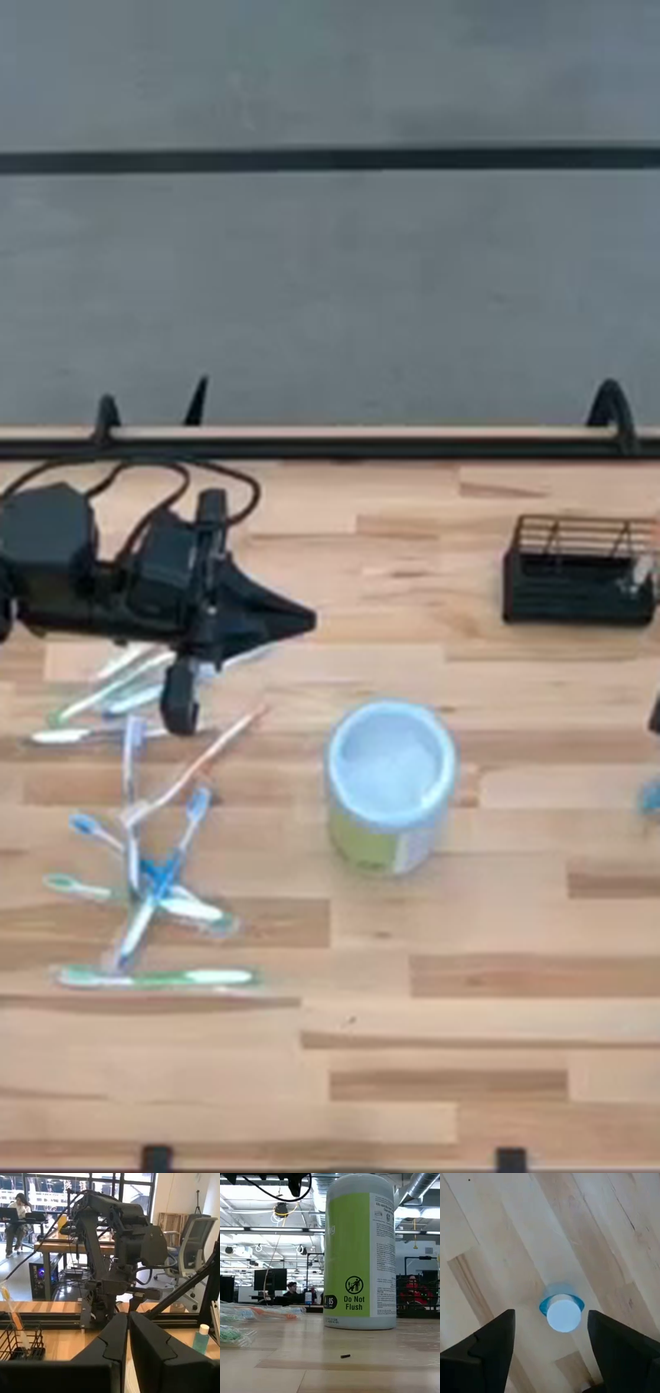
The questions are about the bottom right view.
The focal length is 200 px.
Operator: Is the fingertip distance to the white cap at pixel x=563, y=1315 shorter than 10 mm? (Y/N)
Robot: N
